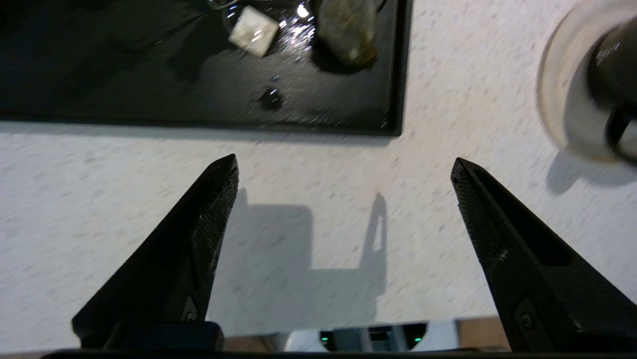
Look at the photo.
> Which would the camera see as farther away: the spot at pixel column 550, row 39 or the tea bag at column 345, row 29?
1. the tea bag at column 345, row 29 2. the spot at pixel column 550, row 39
2. the spot at pixel column 550, row 39
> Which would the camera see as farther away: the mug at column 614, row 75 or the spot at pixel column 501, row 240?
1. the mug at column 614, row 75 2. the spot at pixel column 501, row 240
1. the mug at column 614, row 75
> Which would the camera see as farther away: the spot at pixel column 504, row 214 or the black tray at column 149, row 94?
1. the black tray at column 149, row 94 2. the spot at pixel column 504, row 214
1. the black tray at column 149, row 94
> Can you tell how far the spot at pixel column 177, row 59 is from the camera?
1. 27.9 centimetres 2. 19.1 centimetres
2. 19.1 centimetres
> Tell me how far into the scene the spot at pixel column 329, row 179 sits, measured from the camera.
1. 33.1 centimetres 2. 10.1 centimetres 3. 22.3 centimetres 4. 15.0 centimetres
3. 22.3 centimetres
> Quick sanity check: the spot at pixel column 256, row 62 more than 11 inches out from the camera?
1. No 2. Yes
1. No
